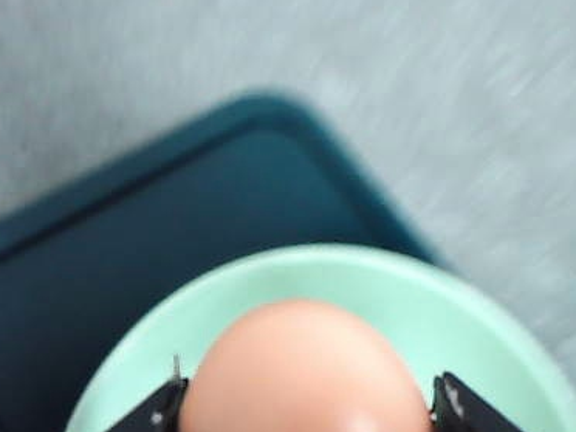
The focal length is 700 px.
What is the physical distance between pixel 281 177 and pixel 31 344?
0.108m

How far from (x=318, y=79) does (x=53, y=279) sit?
0.135 meters

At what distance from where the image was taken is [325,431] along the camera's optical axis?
0.341 ft

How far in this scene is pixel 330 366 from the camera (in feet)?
0.354

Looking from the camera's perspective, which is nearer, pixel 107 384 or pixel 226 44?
pixel 107 384

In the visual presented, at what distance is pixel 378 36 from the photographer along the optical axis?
0.315 meters

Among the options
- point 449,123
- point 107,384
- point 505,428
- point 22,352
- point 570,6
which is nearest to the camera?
point 505,428

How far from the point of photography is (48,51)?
296 millimetres

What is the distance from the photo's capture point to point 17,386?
23.5 cm

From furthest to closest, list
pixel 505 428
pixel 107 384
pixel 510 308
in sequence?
pixel 510 308 → pixel 107 384 → pixel 505 428

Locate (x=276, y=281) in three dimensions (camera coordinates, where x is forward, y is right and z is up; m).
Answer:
(0.202, -0.003, -0.019)

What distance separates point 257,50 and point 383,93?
5.7cm

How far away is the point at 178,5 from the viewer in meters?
0.313

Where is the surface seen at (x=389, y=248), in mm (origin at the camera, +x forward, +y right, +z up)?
(266, 39, -12)

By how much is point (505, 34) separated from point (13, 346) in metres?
0.244

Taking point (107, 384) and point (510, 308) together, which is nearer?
point (107, 384)

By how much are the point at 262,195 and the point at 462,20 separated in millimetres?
132

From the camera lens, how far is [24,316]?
24.5cm

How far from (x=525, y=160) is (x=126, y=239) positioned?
16.6 cm

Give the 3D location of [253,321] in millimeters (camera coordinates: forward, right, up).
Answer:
(118, -6, -18)

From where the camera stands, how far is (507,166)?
0.956 ft

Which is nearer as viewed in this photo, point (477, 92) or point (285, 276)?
point (285, 276)

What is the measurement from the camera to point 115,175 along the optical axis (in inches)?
10.48
